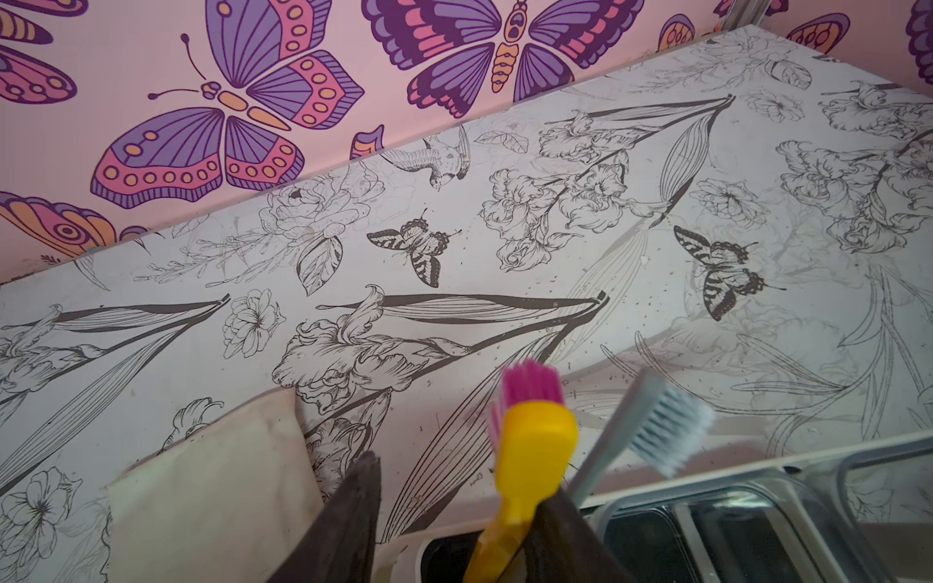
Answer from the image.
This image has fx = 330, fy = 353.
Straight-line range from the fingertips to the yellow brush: two inches.
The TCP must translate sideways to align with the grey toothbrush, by two inches right.
